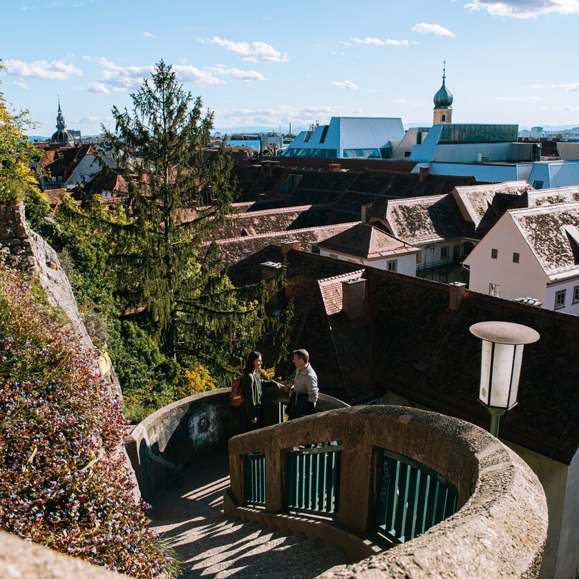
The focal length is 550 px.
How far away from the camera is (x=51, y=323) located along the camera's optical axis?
767 centimetres

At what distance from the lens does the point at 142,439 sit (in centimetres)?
1060

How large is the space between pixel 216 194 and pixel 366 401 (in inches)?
327

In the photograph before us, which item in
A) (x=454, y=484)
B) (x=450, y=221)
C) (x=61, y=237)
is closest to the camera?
(x=454, y=484)

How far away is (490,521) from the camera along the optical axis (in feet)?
10.0

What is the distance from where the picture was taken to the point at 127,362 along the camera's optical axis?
45.4 feet

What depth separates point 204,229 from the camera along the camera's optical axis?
56.9ft

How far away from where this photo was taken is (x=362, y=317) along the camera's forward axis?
1911 centimetres

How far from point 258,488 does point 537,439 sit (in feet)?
28.0

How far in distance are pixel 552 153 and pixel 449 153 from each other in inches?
887

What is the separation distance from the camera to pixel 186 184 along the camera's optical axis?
1692 centimetres

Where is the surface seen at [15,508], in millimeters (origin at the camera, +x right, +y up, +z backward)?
(-2520, -2011, -5074)

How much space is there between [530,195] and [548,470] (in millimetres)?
24763

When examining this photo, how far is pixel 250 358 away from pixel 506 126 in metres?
71.8

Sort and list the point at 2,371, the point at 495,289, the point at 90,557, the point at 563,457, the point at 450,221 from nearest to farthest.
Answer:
the point at 90,557 → the point at 2,371 → the point at 563,457 → the point at 495,289 → the point at 450,221

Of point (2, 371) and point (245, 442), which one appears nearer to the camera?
point (2, 371)

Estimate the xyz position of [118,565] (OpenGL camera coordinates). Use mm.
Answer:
(-1661, -2681, -5359)

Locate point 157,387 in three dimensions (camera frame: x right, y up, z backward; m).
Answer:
(-3.43, -2.55, -14.30)

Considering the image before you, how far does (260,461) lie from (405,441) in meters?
4.08

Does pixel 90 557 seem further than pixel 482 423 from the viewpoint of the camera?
No

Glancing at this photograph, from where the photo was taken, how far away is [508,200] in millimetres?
38375

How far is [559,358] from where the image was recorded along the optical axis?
14758 mm

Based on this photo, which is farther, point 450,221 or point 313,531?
point 450,221
